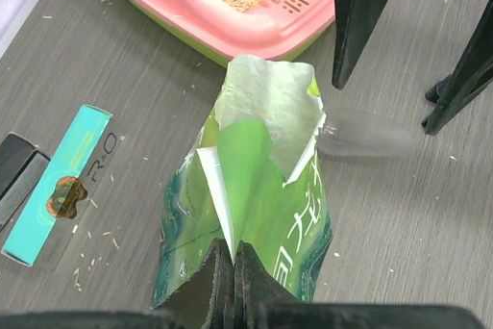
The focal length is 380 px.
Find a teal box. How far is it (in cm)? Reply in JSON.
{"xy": [44, 228], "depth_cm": 39.8}
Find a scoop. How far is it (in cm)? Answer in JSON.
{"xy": [352, 133], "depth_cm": 46.1}
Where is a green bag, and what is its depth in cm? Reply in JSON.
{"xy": [247, 185], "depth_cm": 15.7}
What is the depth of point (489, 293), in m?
0.405
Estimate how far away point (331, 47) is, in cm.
49.5
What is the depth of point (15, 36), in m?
0.524
